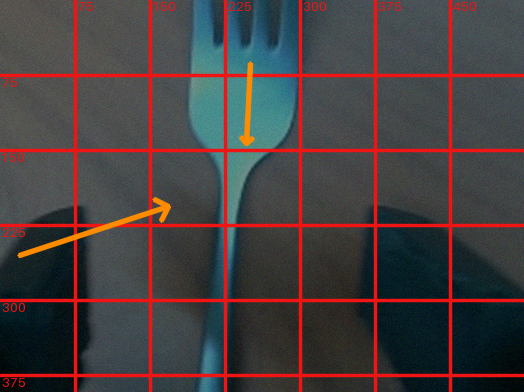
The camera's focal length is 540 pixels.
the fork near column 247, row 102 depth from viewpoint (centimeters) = 12.1
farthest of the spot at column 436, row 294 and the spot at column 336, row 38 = spot at column 336, row 38
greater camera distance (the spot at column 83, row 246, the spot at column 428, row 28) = spot at column 428, row 28
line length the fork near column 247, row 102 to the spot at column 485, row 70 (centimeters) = 4.9
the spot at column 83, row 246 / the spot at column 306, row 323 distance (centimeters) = 5.6
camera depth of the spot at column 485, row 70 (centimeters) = 12.0
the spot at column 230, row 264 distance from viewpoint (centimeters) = 12.1
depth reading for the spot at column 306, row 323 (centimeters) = 12.1
